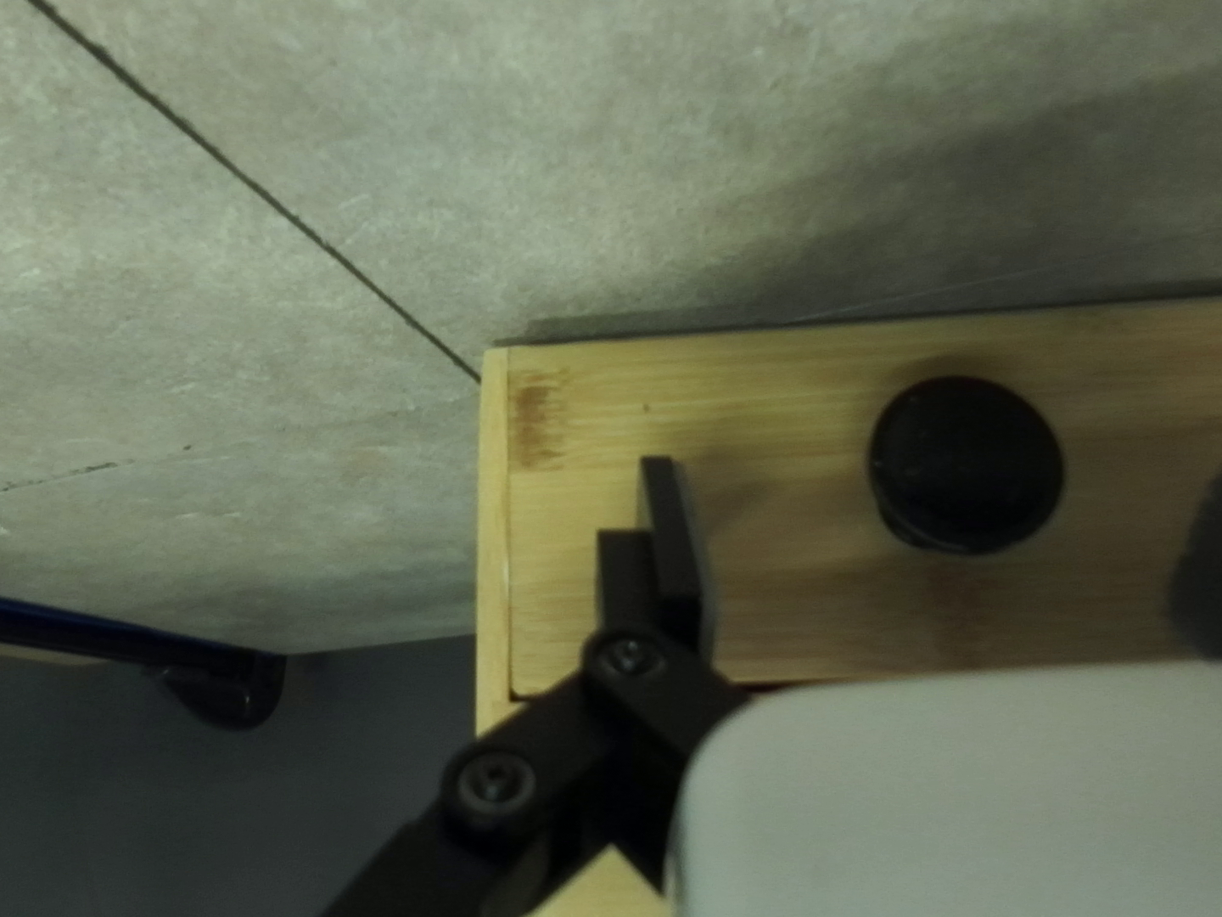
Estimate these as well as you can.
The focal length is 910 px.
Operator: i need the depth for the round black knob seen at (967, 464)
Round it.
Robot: ~6 inches
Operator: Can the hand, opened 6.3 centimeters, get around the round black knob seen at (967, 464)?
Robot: yep
